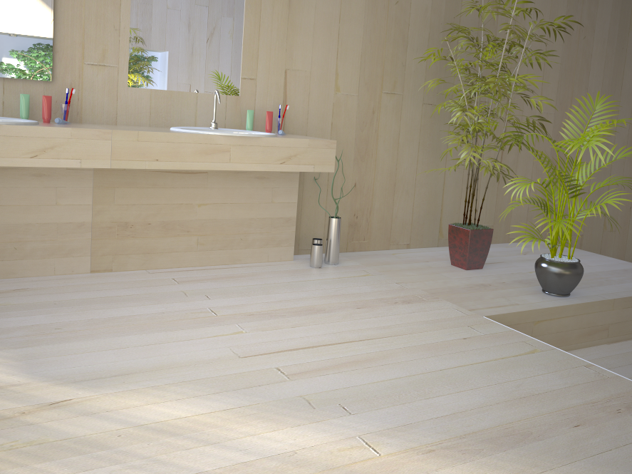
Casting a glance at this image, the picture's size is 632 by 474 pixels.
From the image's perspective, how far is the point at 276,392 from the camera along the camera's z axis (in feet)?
6.93

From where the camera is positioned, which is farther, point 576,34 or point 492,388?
point 576,34

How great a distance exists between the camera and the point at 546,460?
5.97 feet

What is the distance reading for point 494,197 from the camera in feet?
16.0

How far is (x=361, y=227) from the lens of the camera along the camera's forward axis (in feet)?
14.1

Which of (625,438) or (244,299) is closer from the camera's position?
(625,438)

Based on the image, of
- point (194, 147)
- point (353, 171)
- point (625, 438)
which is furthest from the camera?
point (353, 171)

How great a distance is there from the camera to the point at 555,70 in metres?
4.94

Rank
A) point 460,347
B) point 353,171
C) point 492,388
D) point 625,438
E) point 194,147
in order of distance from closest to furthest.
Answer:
point 625,438
point 492,388
point 460,347
point 194,147
point 353,171

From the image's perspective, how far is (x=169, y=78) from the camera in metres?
3.44

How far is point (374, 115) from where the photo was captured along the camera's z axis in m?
4.17

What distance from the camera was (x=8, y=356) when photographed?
223cm

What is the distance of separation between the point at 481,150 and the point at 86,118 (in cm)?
236

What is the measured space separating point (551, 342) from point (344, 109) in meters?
1.86

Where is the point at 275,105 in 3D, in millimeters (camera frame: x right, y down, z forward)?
(-247, -802, 3789)

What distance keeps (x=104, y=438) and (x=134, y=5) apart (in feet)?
7.74

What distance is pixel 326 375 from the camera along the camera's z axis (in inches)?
89.4

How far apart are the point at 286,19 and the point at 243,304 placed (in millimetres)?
1779

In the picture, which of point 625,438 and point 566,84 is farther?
point 566,84

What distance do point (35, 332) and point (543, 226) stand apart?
13.4 feet

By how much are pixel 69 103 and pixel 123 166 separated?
531 mm

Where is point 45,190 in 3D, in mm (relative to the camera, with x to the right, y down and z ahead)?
(-1343, -231, 3119)

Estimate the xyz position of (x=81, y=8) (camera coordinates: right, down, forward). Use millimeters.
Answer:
(-1198, -1167, 3137)
